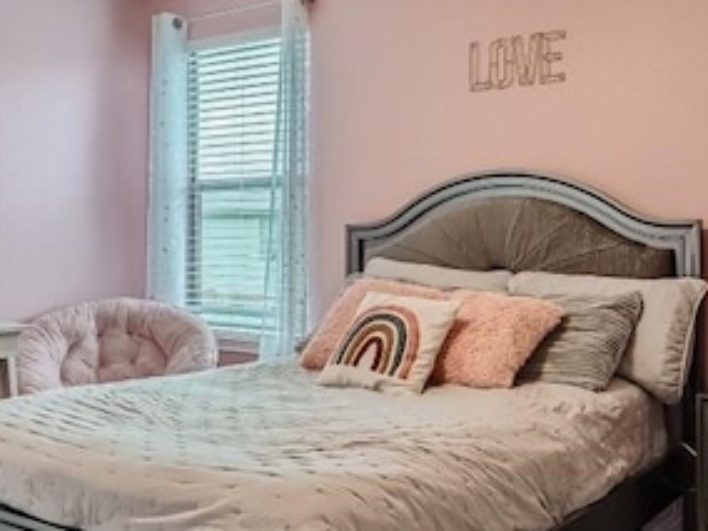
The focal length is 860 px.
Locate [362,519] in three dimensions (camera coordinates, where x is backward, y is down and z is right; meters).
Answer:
(-1.56, 0.46, 0.02)

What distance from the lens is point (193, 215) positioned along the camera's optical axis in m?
4.54

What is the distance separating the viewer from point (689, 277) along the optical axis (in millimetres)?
2905

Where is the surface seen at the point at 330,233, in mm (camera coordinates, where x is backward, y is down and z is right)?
(-3962, -148, -108)

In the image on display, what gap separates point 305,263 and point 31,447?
2147mm

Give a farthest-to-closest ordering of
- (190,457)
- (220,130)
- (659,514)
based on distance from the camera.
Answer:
1. (220,130)
2. (659,514)
3. (190,457)

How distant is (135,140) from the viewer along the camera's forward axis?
4.65 meters

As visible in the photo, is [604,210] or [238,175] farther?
[238,175]

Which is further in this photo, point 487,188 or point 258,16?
point 258,16

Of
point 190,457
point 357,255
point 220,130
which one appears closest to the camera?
point 190,457

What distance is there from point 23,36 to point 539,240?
2614mm

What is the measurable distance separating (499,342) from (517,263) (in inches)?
25.3

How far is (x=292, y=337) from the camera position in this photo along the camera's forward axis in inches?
155

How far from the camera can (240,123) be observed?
433cm

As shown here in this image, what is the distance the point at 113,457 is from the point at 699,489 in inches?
69.3

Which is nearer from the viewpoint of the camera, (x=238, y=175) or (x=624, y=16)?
(x=624, y=16)

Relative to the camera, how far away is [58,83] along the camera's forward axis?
4265 mm

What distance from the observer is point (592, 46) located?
10.6 ft

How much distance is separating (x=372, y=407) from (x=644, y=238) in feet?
4.22

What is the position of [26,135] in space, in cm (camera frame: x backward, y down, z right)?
(-413, -62, -156)

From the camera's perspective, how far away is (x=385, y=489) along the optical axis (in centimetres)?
165

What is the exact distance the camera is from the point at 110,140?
14.9 ft

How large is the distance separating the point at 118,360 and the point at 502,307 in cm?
195
